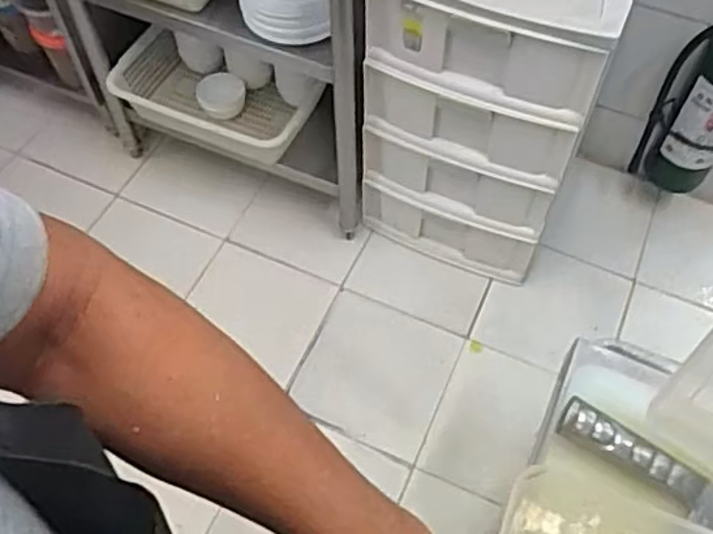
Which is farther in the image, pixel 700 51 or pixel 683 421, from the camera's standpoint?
pixel 700 51

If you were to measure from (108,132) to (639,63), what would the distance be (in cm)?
125.3

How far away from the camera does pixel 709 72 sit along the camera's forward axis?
1350 millimetres

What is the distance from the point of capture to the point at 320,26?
4.097ft

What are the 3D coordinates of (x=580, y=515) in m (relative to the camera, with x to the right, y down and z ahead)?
(0.164, 0.180, 0.535)

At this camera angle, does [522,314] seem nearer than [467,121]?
No

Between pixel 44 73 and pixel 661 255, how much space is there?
148.1 cm

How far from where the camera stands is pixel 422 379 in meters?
1.53

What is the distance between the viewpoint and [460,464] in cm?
143.1

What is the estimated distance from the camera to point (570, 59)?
1059 mm

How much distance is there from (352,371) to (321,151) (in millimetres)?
471

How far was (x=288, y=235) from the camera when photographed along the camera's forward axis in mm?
1684

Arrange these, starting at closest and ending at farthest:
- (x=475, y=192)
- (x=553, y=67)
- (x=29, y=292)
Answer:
(x=29, y=292)
(x=553, y=67)
(x=475, y=192)

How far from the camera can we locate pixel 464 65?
1167mm

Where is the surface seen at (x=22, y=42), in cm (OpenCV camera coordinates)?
(-75.0, -51.1, 165.9)

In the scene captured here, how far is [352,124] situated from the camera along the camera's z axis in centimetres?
144.1

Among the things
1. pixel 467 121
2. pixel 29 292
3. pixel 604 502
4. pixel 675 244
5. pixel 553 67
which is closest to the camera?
pixel 29 292

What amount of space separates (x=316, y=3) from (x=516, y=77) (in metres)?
0.36

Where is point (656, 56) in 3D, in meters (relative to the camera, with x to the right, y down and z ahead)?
(0.615, -0.433, 1.446)

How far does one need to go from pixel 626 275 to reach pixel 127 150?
1222 millimetres

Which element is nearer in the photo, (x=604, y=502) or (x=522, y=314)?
(x=604, y=502)

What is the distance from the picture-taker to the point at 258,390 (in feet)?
1.30

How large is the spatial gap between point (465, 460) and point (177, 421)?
1.14 m
